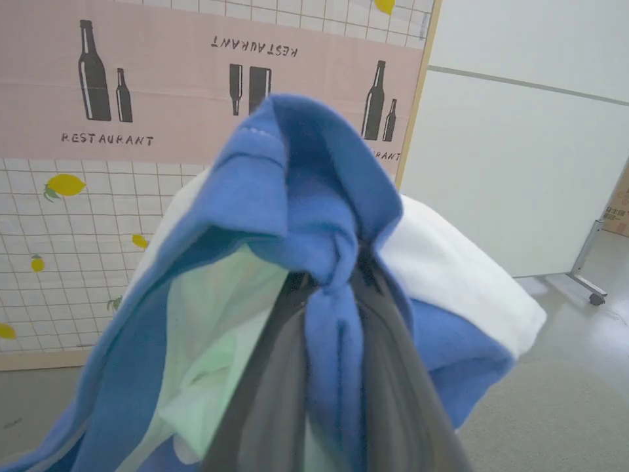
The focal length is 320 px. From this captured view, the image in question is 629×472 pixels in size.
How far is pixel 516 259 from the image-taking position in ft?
4.427

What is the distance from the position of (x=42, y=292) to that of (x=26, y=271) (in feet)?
0.221

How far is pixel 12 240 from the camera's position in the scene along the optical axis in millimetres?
694

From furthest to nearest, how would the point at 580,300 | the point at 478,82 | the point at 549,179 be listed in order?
the point at 580,300 > the point at 549,179 > the point at 478,82

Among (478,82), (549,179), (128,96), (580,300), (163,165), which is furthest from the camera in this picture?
(580,300)

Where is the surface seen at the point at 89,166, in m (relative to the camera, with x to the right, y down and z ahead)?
(-0.466, -0.143, 0.656)

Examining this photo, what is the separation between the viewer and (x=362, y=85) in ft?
2.301

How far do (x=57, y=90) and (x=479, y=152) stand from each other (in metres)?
1.124

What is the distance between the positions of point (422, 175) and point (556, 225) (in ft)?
2.426

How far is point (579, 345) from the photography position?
118.7cm

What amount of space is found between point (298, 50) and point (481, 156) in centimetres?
73.1

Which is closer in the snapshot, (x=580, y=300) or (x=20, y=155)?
(x=20, y=155)

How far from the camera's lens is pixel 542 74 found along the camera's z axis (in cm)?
93.3

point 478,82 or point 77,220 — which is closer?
point 77,220

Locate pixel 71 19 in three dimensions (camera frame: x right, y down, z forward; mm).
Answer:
(-422, -374, 528)

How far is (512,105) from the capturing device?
3.199ft

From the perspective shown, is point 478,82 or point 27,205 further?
point 478,82

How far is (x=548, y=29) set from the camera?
0.864 meters

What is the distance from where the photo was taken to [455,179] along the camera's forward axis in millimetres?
1068

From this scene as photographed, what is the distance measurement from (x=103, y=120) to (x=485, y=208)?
119.2 centimetres

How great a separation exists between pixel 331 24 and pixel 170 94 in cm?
35.1

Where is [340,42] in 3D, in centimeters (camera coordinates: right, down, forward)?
(5.3, -40.2, 64.4)

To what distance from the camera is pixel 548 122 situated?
41.00 inches
